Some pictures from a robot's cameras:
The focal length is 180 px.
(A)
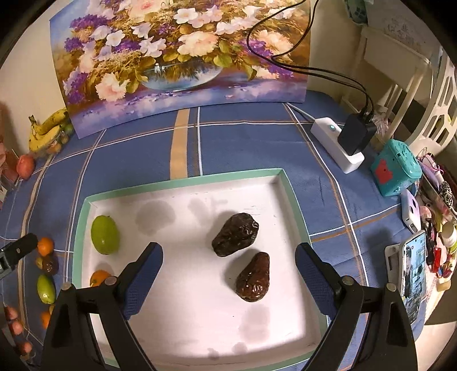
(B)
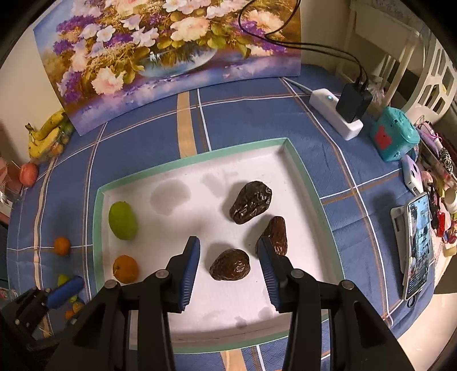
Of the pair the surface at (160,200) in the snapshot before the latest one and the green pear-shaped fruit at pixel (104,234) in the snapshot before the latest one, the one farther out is the surface at (160,200) in the snapshot before the latest one.
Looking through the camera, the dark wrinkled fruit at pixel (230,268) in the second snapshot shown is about 16cm away.
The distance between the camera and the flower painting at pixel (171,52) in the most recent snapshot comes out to 25cm.
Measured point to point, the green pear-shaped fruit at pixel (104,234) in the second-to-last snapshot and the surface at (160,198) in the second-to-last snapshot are 9cm apart.
